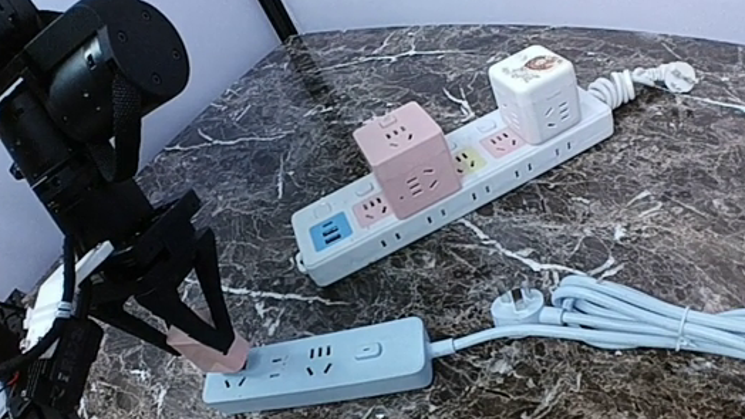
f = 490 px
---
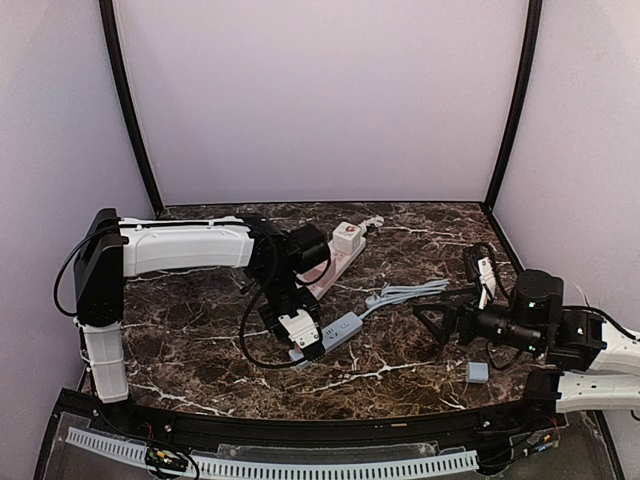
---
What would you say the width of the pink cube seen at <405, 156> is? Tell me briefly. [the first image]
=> Looks like 6.0 centimeters.
